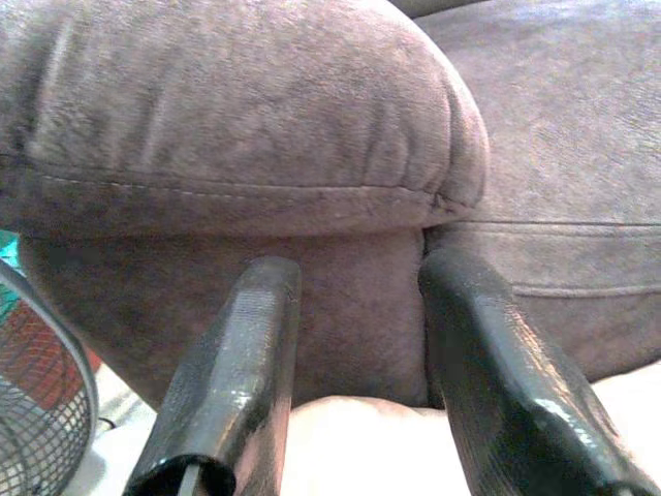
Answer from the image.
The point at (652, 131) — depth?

27 centimetres

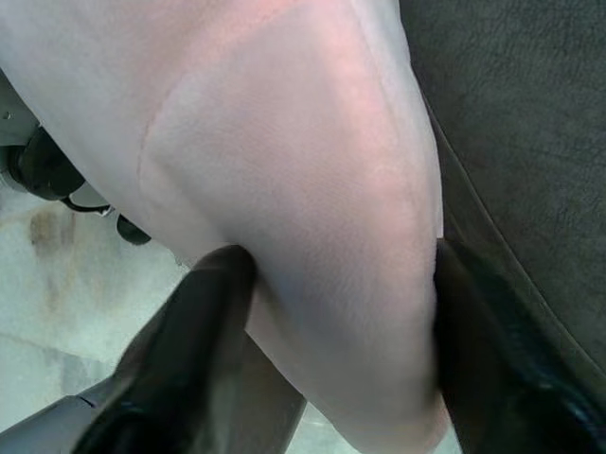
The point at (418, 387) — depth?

8 centimetres

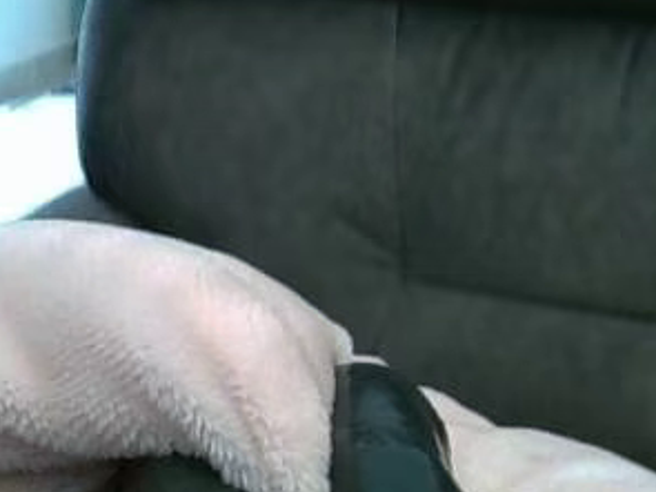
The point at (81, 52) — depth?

77 centimetres

